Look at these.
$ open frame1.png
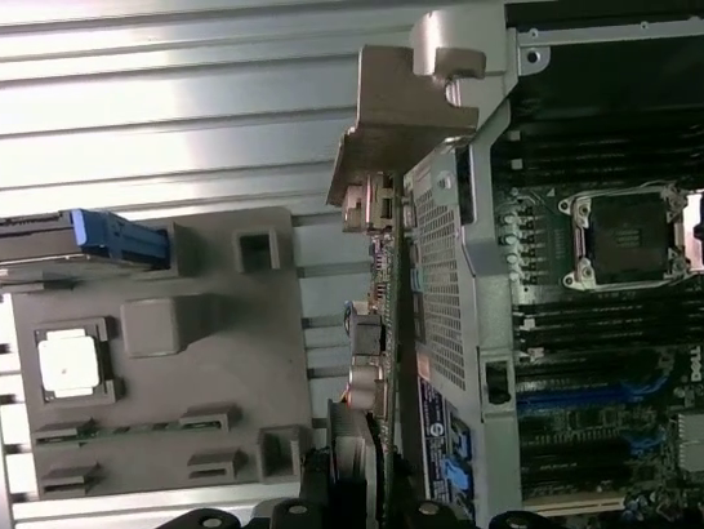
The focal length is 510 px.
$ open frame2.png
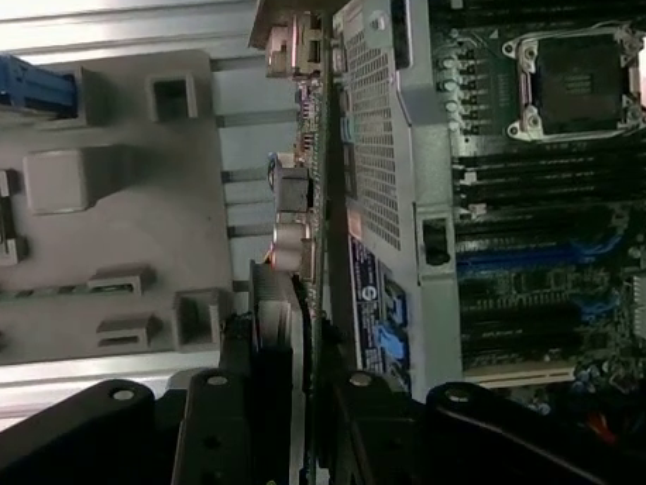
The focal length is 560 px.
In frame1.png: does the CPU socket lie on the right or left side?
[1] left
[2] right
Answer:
2
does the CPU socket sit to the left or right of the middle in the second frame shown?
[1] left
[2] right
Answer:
2
